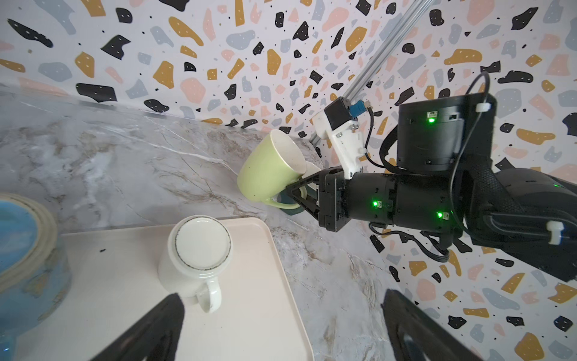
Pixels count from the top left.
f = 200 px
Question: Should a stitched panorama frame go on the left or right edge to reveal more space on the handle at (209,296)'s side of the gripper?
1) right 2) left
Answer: 2

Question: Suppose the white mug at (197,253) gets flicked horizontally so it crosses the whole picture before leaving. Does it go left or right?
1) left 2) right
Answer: 2

